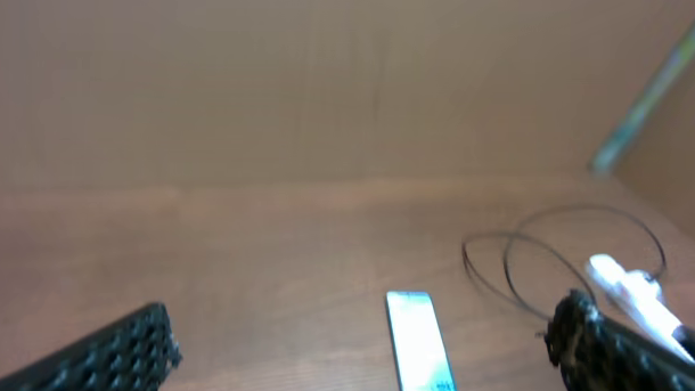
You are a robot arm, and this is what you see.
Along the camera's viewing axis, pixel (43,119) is 22.4 inches out.
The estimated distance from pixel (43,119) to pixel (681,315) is 45.0 inches.
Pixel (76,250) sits 22.1 inches from the camera.
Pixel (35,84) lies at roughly 21.2 inches from the camera.
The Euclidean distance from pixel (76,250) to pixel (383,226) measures 19.9 inches.
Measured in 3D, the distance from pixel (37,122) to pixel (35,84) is 2.5 inches.
